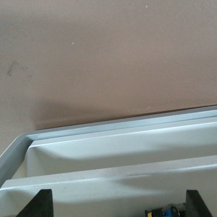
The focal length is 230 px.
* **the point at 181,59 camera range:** 9 inches
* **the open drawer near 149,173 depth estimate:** 7 inches
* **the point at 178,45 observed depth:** 9 inches
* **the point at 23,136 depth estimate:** 11 inches
